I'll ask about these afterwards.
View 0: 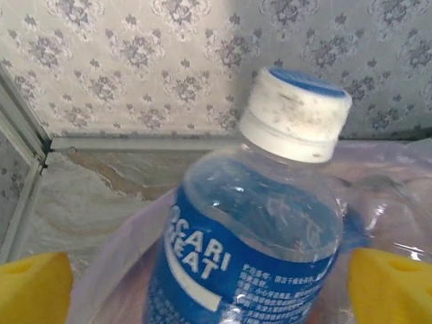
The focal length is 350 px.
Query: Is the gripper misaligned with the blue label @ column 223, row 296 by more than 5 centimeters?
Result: no
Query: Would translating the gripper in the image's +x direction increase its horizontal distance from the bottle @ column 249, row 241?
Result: no
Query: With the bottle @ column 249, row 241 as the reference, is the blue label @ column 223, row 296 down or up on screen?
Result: down
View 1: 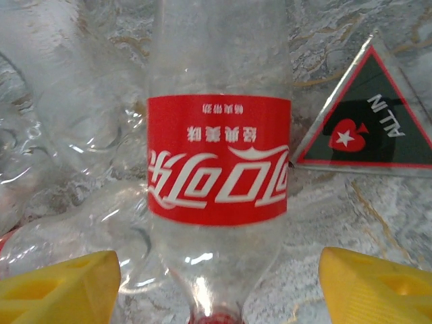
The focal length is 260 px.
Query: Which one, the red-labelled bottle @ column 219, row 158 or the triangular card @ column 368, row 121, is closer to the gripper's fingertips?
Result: the red-labelled bottle
